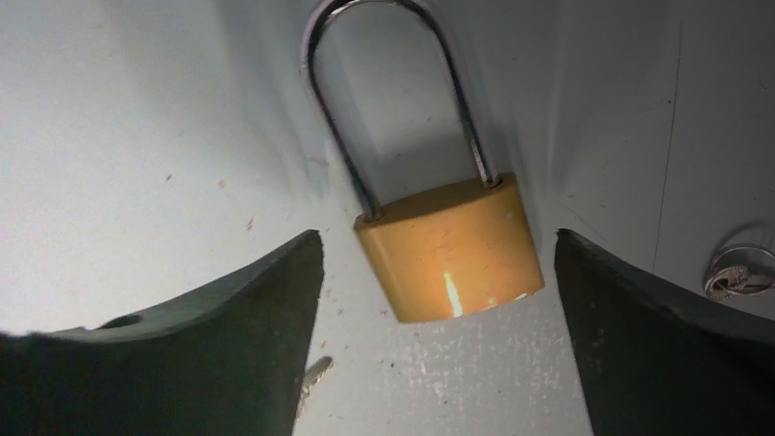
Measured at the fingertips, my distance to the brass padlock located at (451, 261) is eight millimetres.
